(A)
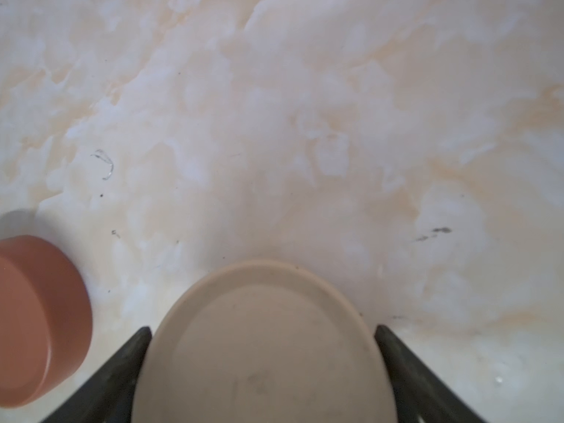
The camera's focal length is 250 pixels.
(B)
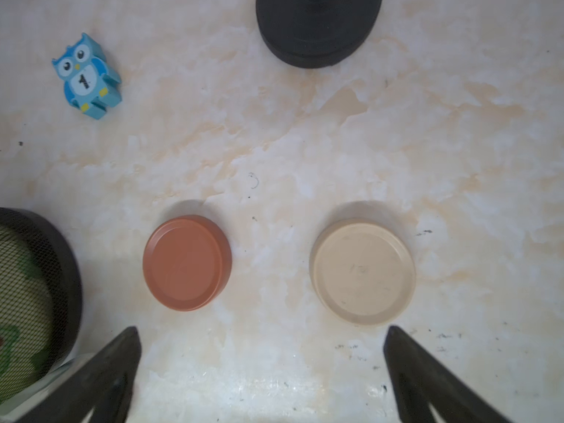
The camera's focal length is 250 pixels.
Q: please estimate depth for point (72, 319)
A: 23.9 centimeters.
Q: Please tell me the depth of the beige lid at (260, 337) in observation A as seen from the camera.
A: 8.4 centimeters.
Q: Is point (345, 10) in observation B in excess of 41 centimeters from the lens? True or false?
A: False.
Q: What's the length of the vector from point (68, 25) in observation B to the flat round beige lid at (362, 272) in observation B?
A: 38.8 centimeters.
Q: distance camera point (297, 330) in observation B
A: 23.2 centimeters.
